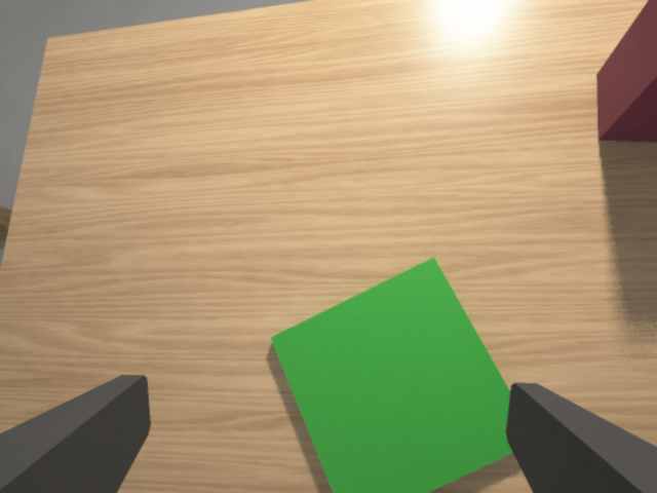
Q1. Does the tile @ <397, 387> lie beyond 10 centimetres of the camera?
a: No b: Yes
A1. b

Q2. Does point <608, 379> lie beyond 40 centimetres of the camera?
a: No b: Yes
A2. a

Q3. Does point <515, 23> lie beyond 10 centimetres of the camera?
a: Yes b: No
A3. a

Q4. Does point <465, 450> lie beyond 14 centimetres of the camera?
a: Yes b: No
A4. a

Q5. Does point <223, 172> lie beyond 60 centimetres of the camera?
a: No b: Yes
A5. a

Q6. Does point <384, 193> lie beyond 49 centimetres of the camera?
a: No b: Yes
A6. a

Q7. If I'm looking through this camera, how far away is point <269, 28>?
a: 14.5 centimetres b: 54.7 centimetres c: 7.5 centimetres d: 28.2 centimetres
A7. d

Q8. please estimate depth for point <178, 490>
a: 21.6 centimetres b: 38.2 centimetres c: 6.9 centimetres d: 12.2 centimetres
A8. a

